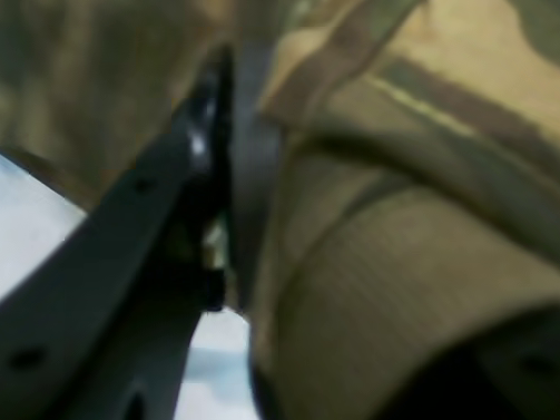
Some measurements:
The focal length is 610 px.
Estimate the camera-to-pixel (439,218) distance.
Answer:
about 76 millimeters
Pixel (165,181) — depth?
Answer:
about 86 millimeters
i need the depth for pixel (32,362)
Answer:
about 60 millimeters
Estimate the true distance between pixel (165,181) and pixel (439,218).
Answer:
about 38 millimeters
